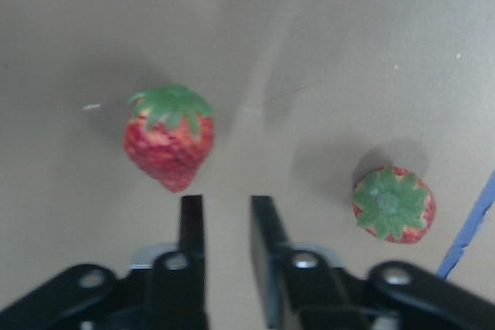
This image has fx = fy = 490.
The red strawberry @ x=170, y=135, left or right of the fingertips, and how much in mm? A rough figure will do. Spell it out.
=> Left: nineteen millimetres
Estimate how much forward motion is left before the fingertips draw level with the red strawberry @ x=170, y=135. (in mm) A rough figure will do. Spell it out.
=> Nine millimetres
